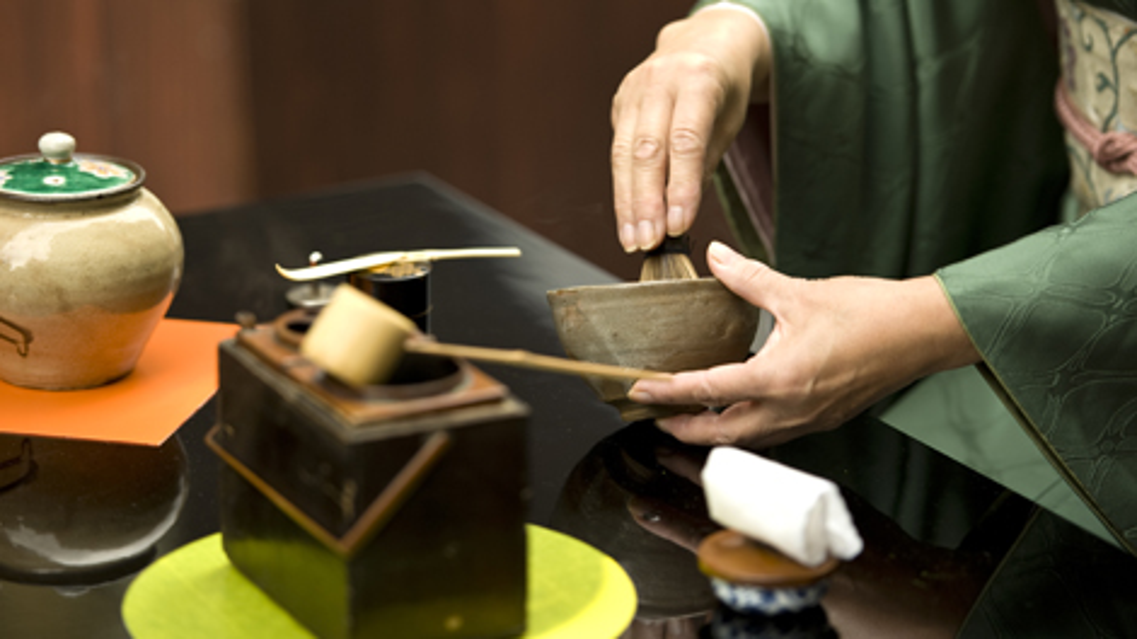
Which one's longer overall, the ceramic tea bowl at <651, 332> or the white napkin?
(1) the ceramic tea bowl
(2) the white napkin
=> 1
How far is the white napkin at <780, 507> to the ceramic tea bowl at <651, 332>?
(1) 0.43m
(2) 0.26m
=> 2
